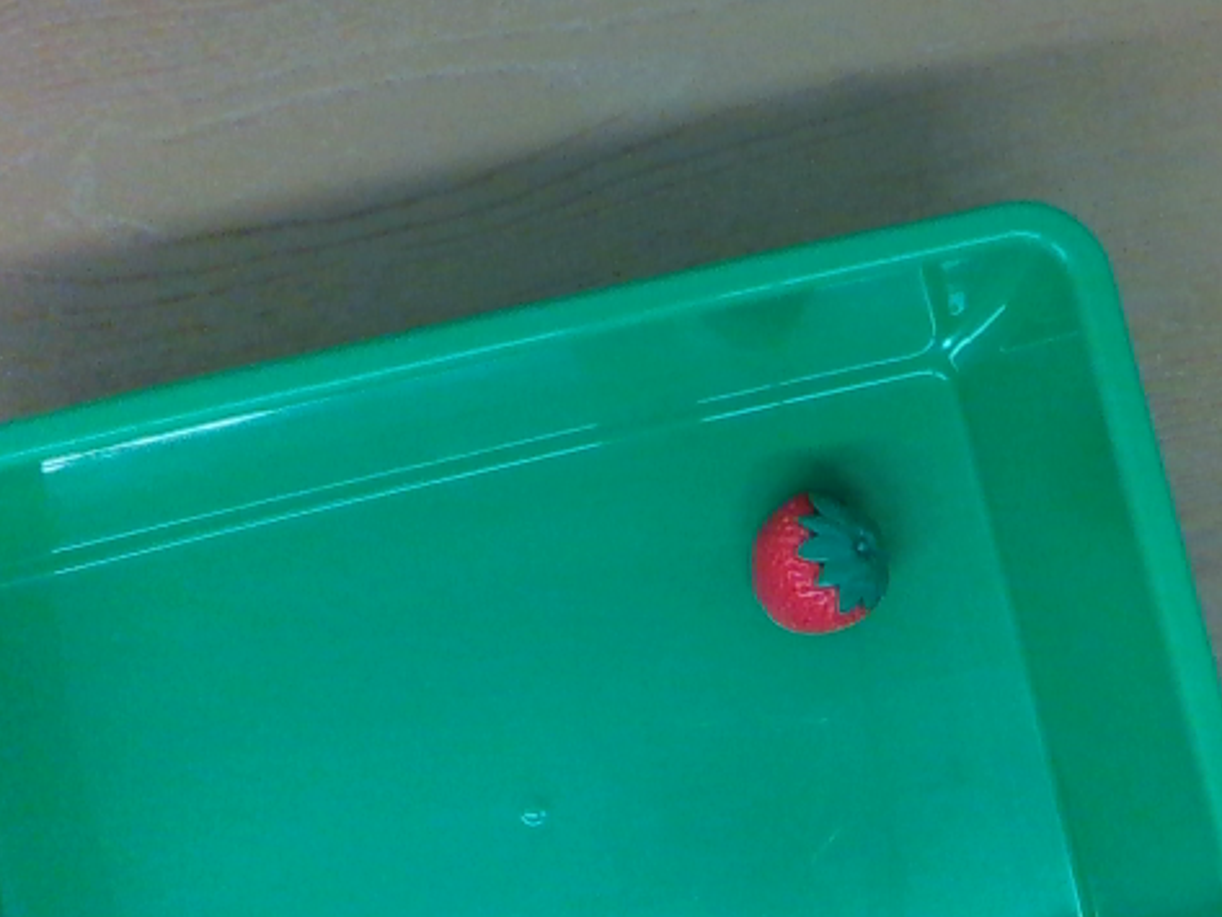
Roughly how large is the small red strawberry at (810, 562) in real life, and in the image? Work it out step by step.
Real size ≈ 4.4 cm
Edge pixels: (767, 519), (864, 616)
Size in pixels = √((864 - 767)² + (616 - 519)²) = 137 px
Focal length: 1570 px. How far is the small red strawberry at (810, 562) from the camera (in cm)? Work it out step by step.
Distance = focal length × real size / size in pixels = 1570 × 4.4 / 137 = 50.4 cm
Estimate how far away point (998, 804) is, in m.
0.534
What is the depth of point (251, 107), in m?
0.545
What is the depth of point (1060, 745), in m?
0.527
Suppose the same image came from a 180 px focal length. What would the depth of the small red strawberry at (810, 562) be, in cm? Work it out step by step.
Distance = focal length × real size / size in pixels = 180 × 4.4 / 137 = 5.8 cm
